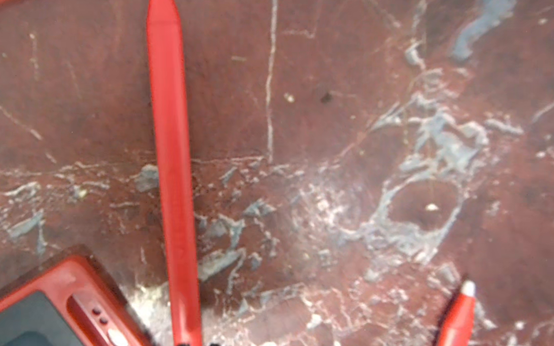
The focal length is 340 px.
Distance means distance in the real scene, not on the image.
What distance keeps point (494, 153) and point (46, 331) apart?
145mm

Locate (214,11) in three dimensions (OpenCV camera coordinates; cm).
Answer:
(-1.7, -4.0, 8.7)

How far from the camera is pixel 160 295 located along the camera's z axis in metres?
0.10

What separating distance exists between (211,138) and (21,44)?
2.23 inches

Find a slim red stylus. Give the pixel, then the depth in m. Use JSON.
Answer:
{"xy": [171, 135], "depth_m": 0.086}

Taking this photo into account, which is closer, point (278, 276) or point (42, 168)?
point (42, 168)

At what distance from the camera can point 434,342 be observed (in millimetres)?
131

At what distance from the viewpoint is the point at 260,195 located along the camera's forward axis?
0.336 feet

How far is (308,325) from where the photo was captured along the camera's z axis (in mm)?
118

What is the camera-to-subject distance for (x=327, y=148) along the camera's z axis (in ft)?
0.34

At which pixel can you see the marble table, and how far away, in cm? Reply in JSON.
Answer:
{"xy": [398, 108], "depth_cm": 10.6}

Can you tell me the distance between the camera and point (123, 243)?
3.77 inches

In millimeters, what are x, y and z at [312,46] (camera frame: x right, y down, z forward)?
(8, -32, 95)

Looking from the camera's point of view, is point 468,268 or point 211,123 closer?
point 211,123

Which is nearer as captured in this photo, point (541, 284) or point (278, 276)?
point (278, 276)

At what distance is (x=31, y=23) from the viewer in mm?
75

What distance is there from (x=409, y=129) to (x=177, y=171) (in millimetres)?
67

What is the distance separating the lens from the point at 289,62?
0.10 metres
